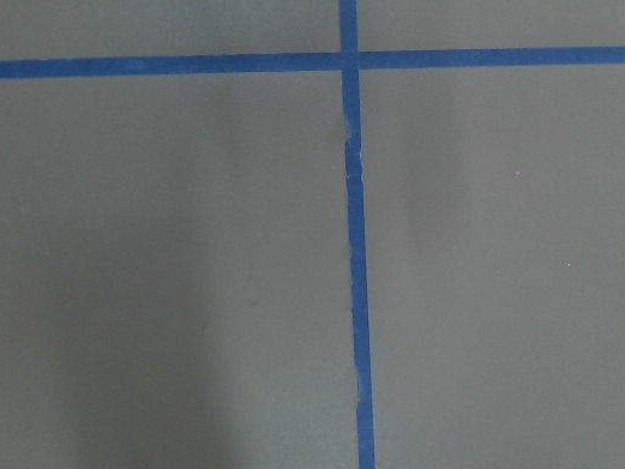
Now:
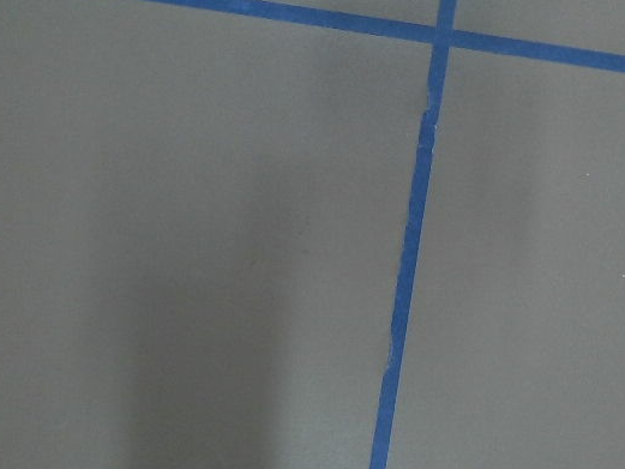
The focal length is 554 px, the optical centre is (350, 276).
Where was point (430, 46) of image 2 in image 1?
[338, 72]
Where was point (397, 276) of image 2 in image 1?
[351, 309]
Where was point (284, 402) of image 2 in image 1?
[264, 455]
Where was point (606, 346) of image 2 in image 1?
[564, 335]
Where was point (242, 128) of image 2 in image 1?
[164, 192]
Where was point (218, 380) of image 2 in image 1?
[193, 449]
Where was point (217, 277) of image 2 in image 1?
[170, 347]
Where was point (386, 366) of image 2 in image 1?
[358, 399]
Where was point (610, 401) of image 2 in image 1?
[576, 386]
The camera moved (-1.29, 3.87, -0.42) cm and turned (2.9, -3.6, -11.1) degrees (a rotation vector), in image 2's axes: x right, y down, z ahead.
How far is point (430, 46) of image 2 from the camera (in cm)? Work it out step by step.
Same point in image 1: (338, 72)
Lens distortion: small
Corrected for the turn = (338, 72) rotated by (-2.9, 3.6, 11.1) degrees = (409, 107)
Disparity in y = 107 - 46 = 61 px
Pixels from centre = 107 - 276 = -169 px
Depth = (focal length * move down - pixels from centre * move ahead) / disparity = (554 * 3.87 - (-169) * (-0.42)) / 61 = (2143.98 - 70.98) / 61 = 2073 / 61 = 34.0 cm
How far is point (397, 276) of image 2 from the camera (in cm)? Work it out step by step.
Same point in image 1: (351, 309)
Lens distortion: small
Corrected for the turn = (351, 309) rotated by (-2.9, 3.6, 11.1) degrees = (377, 340)
Disparity in y = 340 - 276 = 64 px
Pixels from centre = 340 - 276 = 64 px
Depth = (focal length * move down - pixels from centre * move ahead) / disparity = (554 * 3.87 - 64 * (-0.42)) / 64 = (2143.98 - (-26.88)) / 64 = 2170.86 / 64 = 33.9 cm
